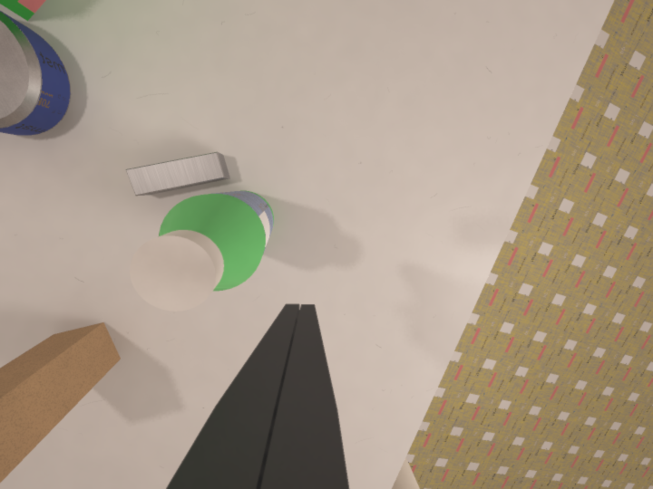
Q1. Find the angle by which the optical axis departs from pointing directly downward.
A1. 15 degrees

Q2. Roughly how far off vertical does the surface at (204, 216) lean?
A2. 24 degrees

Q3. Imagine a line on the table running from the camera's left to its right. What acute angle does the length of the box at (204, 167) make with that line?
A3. 12 degrees

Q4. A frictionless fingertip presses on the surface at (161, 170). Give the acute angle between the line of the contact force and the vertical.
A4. 0 degrees

